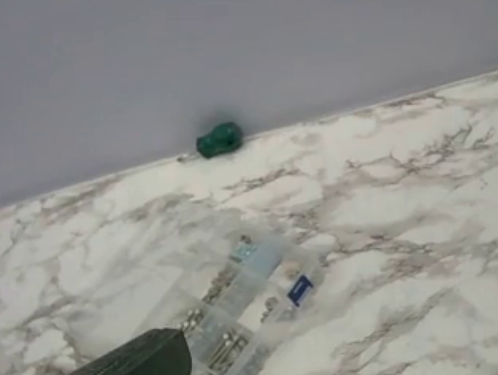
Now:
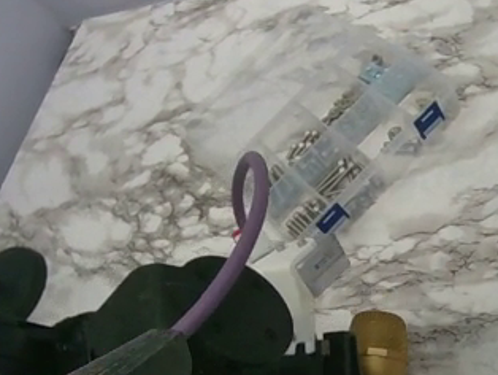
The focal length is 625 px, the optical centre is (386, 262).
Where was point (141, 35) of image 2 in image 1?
[9, 234]
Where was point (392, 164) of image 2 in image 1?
[273, 331]
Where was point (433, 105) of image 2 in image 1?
[302, 278]
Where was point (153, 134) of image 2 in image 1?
[32, 330]
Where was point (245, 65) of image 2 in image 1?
[120, 255]
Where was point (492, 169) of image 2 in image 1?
[360, 323]
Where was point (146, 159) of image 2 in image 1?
[28, 357]
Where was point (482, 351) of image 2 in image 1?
out of view
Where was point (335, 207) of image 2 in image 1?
out of view
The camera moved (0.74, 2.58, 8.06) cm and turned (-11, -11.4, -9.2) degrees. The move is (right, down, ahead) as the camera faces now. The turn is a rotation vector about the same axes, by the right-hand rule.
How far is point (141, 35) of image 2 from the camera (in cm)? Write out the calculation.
Same point in image 1: (9, 234)
Lens distortion: too large to triangulate
Depth ≈ 82.7 cm
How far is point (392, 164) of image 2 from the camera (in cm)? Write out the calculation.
Same point in image 1: (273, 331)
Lens distortion: small
Corrected for the turn = (273, 331) rotated by (11, 11.4, 9.2) degrees = (399, 202)
Disparity in y = 202 - 164 = 38 px
Pixels from centre = 202 - 262 = -60 px
Depth = (focal length × move down - pixels from centre × move ahead) / disparity = (625 × 2.58 - (-60) × 8.06) / 38 = (1612.5 - (-483.6)) / 38 = 2096.1 / 38 = 55.2 cm
